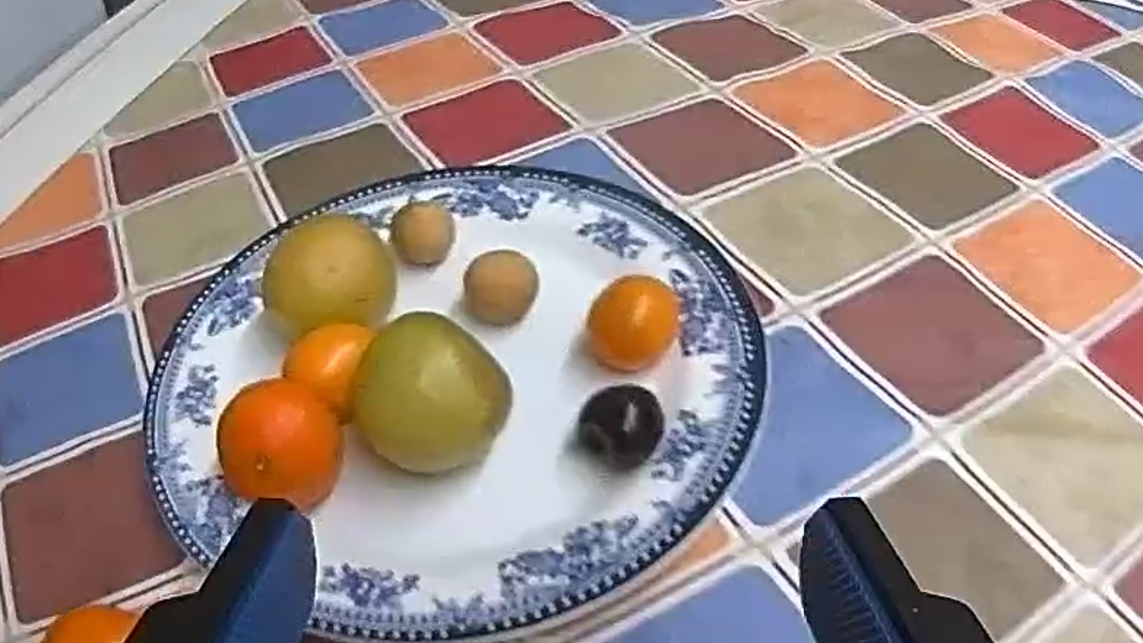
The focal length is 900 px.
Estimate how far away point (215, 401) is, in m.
0.305
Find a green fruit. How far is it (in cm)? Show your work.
Position in the image: (434, 393)
Opposite edges: (366, 354), (491, 440)
Size in the image = √((491 - 366)² + (440 - 354)²) = 152 px
Physical size ≈ 4.5 cm
Distance from the camera = focal length · physical size / size in the image = 900 · 4.5 / 152 = 26.6 cm
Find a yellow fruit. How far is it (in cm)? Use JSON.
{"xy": [499, 287], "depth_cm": 32.4}
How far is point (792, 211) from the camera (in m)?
0.379
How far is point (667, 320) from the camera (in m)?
0.302
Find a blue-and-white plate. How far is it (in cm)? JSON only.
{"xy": [483, 551], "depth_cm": 25.7}
